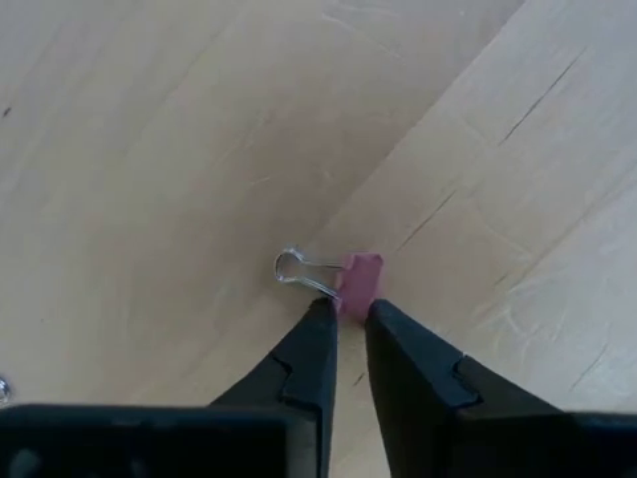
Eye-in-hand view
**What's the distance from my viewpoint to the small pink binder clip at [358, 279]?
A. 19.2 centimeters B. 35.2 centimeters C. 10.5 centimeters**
C

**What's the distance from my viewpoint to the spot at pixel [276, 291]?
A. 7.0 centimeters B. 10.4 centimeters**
B

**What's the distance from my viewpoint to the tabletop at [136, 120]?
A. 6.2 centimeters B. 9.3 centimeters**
B

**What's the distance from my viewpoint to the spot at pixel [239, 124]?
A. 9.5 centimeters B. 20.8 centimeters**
A

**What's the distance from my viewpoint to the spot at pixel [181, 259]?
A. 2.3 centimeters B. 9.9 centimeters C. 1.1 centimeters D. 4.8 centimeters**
B

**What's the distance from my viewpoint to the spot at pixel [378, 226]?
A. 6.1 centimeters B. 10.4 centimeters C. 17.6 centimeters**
B

